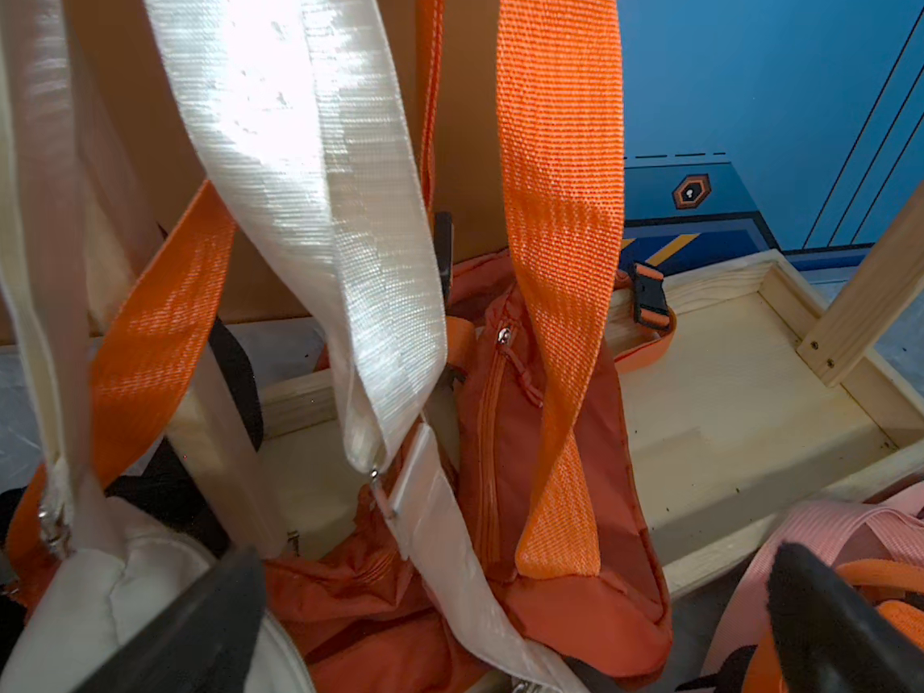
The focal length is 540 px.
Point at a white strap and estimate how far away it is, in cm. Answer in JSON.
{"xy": [280, 85], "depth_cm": 12.3}
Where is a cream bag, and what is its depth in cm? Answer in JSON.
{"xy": [131, 597], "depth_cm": 17.3}
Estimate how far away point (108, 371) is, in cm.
17.6
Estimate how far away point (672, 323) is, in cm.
52.8
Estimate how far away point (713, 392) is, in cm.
52.6
